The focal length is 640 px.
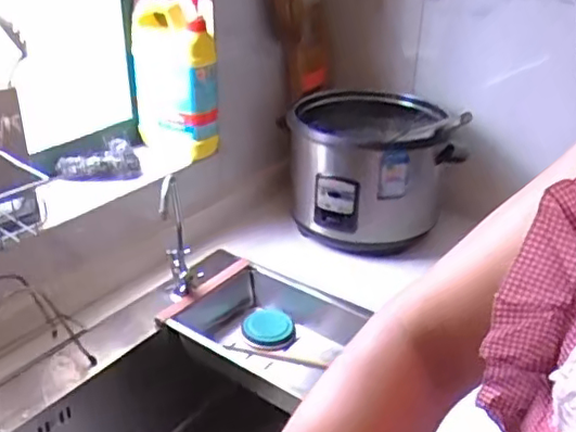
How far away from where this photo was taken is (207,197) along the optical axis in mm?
1124

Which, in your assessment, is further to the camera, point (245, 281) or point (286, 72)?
point (286, 72)

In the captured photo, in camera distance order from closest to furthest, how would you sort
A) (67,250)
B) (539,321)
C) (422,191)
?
1. (539,321)
2. (67,250)
3. (422,191)

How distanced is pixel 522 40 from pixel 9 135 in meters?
0.83

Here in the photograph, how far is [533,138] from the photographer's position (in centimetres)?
119.0

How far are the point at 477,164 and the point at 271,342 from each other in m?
0.51

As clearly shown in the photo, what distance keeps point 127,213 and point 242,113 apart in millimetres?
278

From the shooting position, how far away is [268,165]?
121.5 centimetres

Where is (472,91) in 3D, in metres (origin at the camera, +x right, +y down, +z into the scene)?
(0.319, -0.215, 1.108)

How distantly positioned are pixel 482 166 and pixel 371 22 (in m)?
0.40

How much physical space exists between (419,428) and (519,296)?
128 millimetres

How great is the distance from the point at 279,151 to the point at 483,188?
39.4 cm

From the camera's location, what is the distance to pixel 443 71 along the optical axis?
1085 mm

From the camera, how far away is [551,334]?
298mm

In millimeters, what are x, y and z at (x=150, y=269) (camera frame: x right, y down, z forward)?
(-226, 88, 1047)

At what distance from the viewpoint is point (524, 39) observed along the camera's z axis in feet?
3.57

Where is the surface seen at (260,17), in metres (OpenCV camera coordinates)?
(-0.046, -0.332, 1.068)

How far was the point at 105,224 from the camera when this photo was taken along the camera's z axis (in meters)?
0.95

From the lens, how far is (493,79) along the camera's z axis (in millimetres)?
1116

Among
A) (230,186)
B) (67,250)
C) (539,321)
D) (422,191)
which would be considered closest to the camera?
(539,321)

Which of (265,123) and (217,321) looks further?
(265,123)

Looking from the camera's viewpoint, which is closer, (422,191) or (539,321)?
(539,321)

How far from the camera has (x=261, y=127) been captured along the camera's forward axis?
3.880 ft
